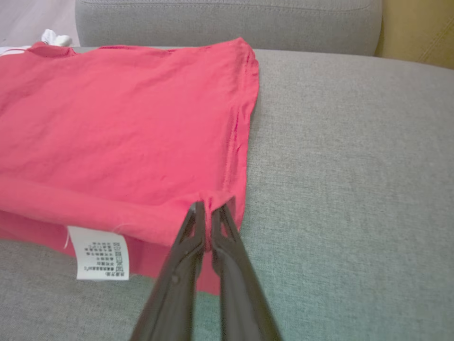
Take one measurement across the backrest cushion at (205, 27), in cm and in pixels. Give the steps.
Real size ~ 53.0 cm
Opposite edges: (76, 27), (380, 27)
Size in pixels = 380 - 76 = 304 px
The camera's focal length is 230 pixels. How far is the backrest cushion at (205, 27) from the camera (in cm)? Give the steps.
Distance from the camera = focal length * real size / size in pixels = 230 * 53.0 / 304 = 40.1 cm
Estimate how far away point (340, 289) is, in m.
0.14
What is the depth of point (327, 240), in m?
0.16
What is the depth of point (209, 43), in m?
0.39
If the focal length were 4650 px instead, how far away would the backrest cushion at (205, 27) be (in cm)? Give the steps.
Distance from the camera = focal length * real size / size in pixels = 4650 * 53.0 / 304 = 810.7 cm
